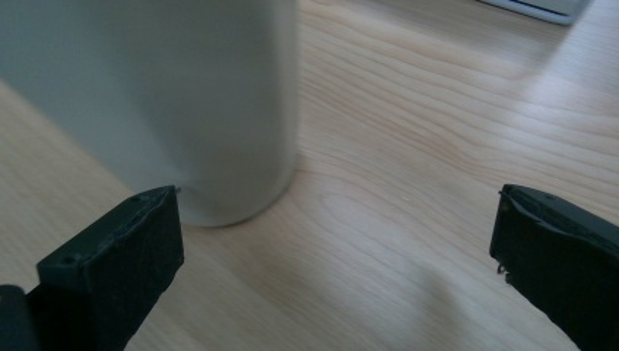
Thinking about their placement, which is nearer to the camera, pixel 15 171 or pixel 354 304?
pixel 354 304

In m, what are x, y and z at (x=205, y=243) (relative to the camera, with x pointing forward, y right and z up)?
(0.148, -0.048, -0.032)

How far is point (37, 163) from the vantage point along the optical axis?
18.0cm

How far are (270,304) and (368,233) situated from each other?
52mm

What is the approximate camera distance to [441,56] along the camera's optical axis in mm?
201

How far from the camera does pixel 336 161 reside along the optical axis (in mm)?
165

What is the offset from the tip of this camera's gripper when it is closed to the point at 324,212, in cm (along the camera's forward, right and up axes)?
(3.8, -0.1, -1.1)

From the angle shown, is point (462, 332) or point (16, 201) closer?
point (462, 332)

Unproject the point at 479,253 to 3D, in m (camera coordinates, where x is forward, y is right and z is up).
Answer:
(0.135, 0.073, -0.034)

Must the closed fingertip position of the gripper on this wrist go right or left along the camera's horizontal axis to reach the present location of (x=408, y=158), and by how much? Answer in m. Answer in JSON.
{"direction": "right", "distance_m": 0.042}

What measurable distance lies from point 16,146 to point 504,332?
26.8 cm

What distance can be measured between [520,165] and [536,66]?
7.8 cm

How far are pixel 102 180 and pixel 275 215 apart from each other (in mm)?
98

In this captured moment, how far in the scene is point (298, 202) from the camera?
0.508 feet

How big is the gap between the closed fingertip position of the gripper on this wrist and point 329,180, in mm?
47

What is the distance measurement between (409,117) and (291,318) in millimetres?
120

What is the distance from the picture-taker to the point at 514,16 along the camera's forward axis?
0.217 meters

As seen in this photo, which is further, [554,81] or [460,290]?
[554,81]

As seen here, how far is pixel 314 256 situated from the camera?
140 mm

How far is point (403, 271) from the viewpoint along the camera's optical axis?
13.4 cm

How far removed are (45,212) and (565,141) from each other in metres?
0.269

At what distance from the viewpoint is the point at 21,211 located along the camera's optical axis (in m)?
0.164

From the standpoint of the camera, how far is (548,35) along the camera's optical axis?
0.205 meters

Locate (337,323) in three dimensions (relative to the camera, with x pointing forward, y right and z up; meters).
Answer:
(0.125, 0.011, -0.059)

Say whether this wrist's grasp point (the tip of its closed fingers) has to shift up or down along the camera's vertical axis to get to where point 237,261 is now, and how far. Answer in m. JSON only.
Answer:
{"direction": "down", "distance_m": 0.032}
